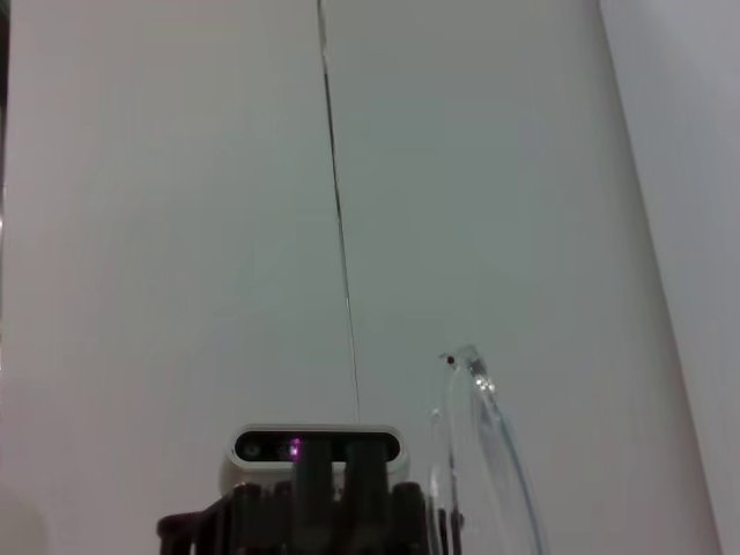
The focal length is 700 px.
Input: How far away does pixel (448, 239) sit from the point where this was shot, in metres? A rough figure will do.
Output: Looks like 0.81 m.
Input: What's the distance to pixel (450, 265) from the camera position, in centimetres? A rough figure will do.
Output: Somewhere near 81 cm.
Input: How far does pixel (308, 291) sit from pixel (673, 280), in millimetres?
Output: That's roughly 396 mm.
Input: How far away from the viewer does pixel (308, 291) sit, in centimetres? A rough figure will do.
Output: Approximately 81 cm.
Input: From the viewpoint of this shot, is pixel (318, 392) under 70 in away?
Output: Yep.
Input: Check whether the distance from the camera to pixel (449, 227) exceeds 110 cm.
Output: Nope.
